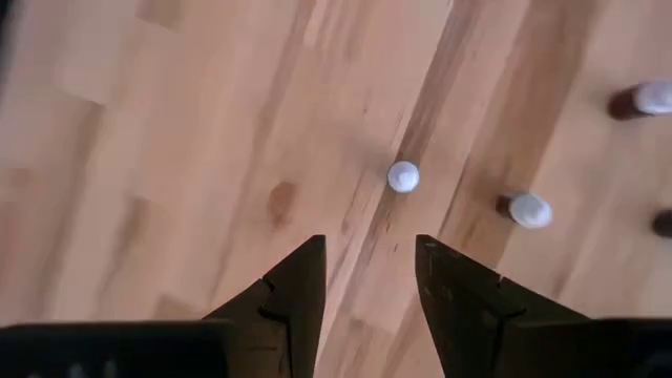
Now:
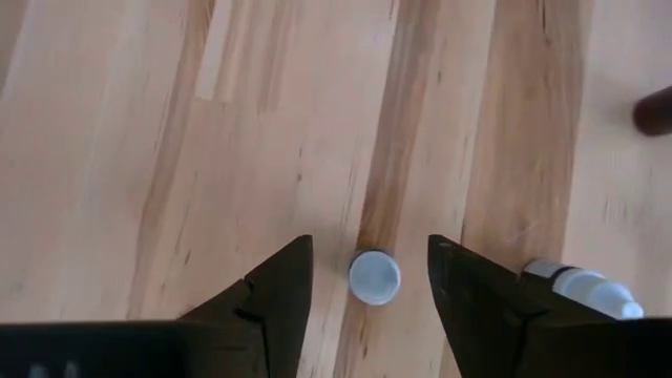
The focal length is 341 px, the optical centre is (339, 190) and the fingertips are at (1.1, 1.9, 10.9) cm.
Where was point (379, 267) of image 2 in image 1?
[406, 172]
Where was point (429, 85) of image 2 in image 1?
[466, 59]
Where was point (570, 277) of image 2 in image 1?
[520, 196]
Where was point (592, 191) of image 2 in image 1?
[562, 150]
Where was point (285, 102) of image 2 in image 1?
[363, 54]
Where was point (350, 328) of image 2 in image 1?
[381, 211]
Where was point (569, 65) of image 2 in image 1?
[574, 55]
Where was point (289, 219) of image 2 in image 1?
[352, 140]
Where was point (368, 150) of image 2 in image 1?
[413, 99]
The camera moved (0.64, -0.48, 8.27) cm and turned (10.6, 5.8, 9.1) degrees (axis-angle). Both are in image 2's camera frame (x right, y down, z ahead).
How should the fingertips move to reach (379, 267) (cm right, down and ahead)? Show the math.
Same point in image 1: (406, 172)
Lens distortion: small
Corrected for the turn = (406, 172) rotated by (-10.6, -5.8, -9.1) degrees = (372, 227)
Shift in y = 227 - 267 = -40 px
Pixels from centre = 227 - 190 = 37 px
Depth = (focal length × move down - pixels from centre × move ahead) / shift = (341 × (-0.48) - 37 × 8.27) / (-40) = (-163.68 - 305.99) / (-40) = -469.67 / (-40) = 11.7 cm
Right of the camera = (x - centre x) × depth / focal length = (379 - 339) × 11.7 / 341 = 1.4 cm
Down from the camera = (y - centre y) × depth / focal length = (267 - 190) × 11.7 / 341 = 2.6 cm
Offset = (right, down, depth) - fingertips = (1.4, 2.6, 11.7) - (1.1, 1.9, 10.9) = (0.3, 0.7, 0.8) cm
Between the fingers? maybe
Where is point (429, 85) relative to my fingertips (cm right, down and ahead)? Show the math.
Same point in image 1: (466, 59)
Lens distortion: small
Corrected for the turn = (466, 59) rotated by (-10.6, -5.8, -9.1) degrees = (407, 116)
Shift in y = 116 - 85 = 31 px
Pixels from centre = 116 - 190 = -74 px
Depth = (focal length × move down - pixels from centre × move ahead) / shift = (341 × (-0.48) - (-74) × 8.27) / 31 = (-163.68 - (-611.98)) / 31 = 448.3 / 31 = 14.5 cm
Right of the camera = (x - centre x) × depth / focal length = (429 - 339) × 14.5 / 341 = 3.8 cm
Down from the camera = (y - centre y) × depth / focal length = (85 - 190) × 14.5 / 341 = -4.5 cm
Offset = (right, down, depth) - fingertips = (3.8, -4.5, 14.5) - (1.1, 1.9, 10.9) = (2.7, -6.4, 3.6) cm
Between the fingers? no
